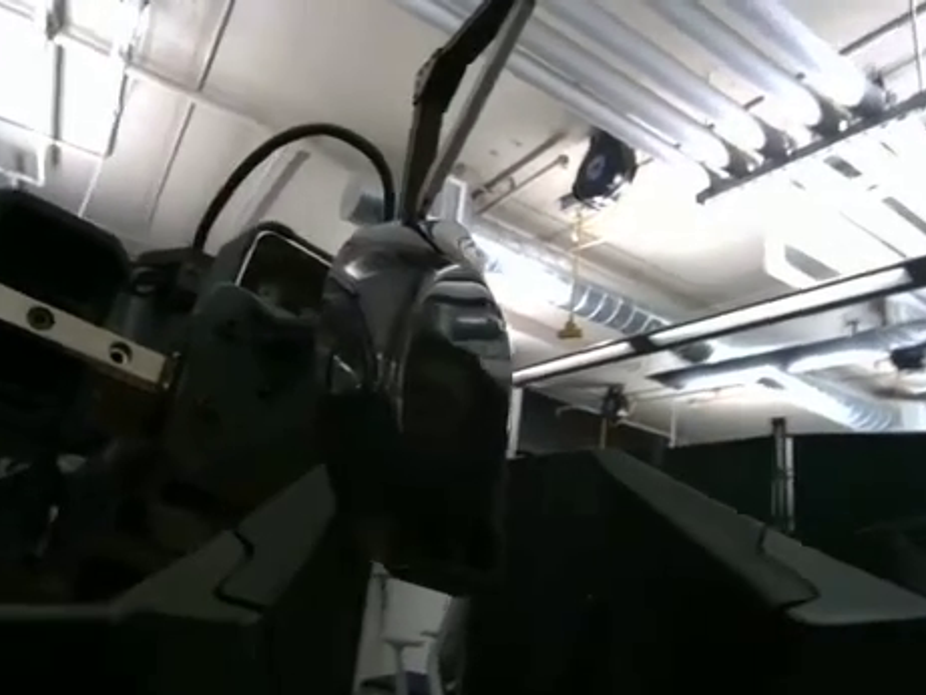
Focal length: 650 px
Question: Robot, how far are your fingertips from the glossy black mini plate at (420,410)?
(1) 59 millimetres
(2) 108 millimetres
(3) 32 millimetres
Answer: (3) 32 millimetres

